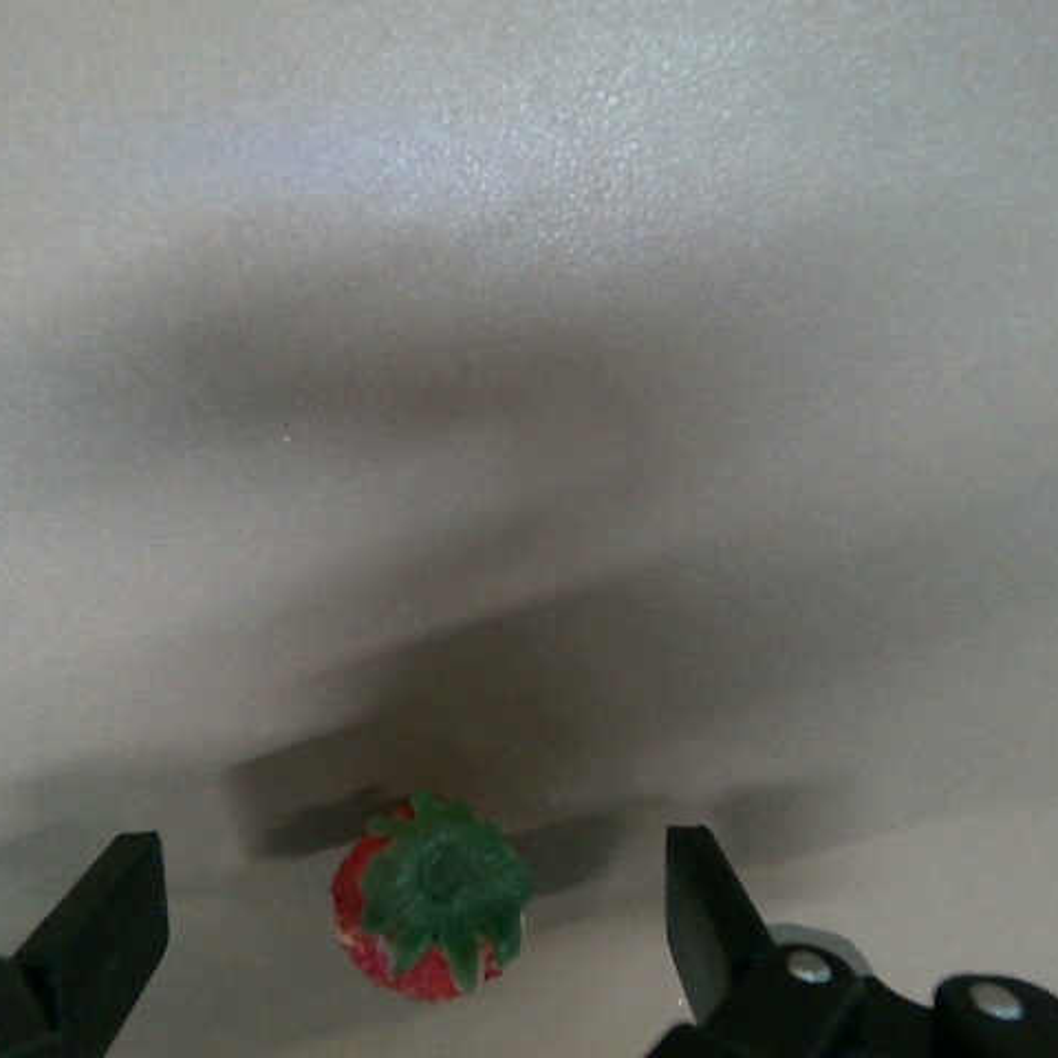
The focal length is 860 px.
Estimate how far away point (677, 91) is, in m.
0.117
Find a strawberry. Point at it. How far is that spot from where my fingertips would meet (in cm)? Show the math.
Where the fingertips would meet: pixel (416, 843), depth ≈ 16.4 cm
Strawberry: pixel (430, 891), depth ≈ 14.0 cm
Ahead = object depth − fingertip depth = 14.0 − 16.4 = -2.4 cm
Right of the fingertips ≈ 0.4 cm
Down from the fingertips ≈ -0.1 cm
Distance = √(ahead² + right² + down²) = √((-2.4)² + 0.4² + (-0.1)²) = 2.4 cm
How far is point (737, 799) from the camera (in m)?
0.152
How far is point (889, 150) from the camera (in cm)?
11.8
